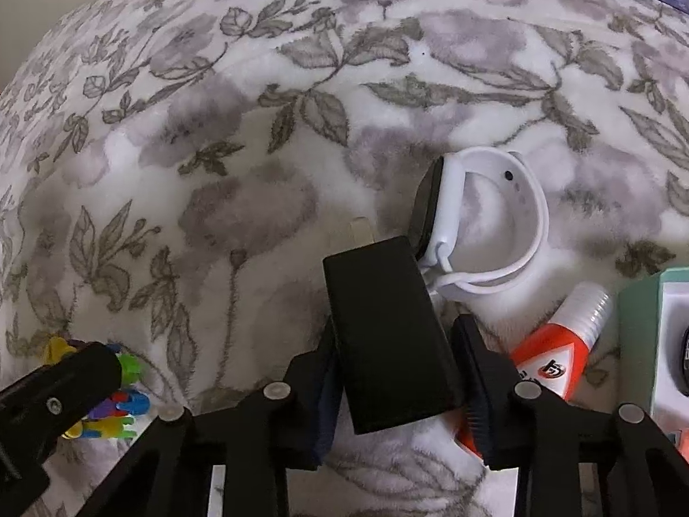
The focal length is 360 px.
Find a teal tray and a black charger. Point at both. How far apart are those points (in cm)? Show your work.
Teal tray: pixel (639, 298), depth ≈ 10.6 cm
Black charger: pixel (387, 338), depth ≈ 8.7 cm
Difference in the image plane ≈ 9.1 cm
Depth difference = 10.6 − 8.7 = 1.9 cm
Distance = √(difference in the image plane² + depth difference²) = √(9.1² + 1.9²) = 9.3 cm
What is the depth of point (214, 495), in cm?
10.1
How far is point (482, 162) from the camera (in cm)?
13.6
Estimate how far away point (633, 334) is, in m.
0.105
